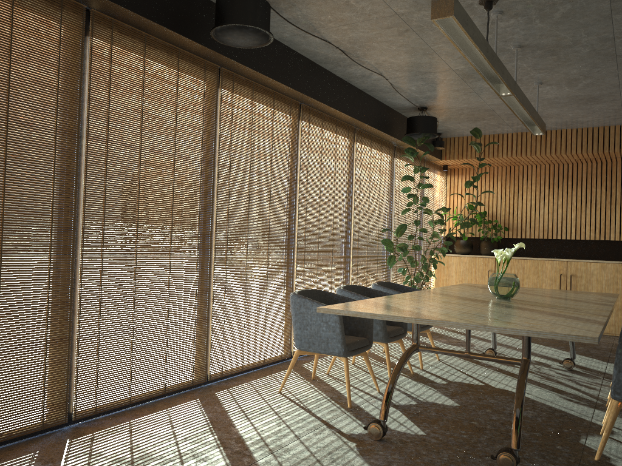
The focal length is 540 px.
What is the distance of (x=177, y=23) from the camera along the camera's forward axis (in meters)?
4.40

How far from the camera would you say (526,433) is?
4.11 m

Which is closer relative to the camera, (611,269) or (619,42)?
(619,42)

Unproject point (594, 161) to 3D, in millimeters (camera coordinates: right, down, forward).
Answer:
(5163, -1298, 9795)

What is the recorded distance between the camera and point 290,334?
20.9 ft

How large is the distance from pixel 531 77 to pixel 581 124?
114 inches

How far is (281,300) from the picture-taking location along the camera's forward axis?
6.19m

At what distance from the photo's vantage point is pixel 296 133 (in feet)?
21.0

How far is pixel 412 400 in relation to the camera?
4.89 metres

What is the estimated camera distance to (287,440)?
3.80 metres

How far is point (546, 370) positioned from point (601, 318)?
272 cm

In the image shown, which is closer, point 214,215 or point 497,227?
point 214,215

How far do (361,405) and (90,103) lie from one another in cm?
329

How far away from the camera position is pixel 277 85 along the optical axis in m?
5.77

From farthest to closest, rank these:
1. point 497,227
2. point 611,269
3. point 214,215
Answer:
point 497,227 > point 611,269 > point 214,215

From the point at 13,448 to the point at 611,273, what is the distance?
9121mm

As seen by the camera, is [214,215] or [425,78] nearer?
[214,215]

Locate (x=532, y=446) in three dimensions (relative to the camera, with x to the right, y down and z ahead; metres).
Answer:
(1.58, 1.52, 3.85)

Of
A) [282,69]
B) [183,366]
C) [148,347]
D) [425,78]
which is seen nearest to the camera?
[148,347]

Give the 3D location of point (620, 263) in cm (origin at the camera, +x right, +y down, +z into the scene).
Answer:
(526, 52, 915)

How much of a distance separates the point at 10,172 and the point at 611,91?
274 inches

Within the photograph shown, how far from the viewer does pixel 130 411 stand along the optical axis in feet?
14.1

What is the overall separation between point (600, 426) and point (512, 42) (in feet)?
12.0
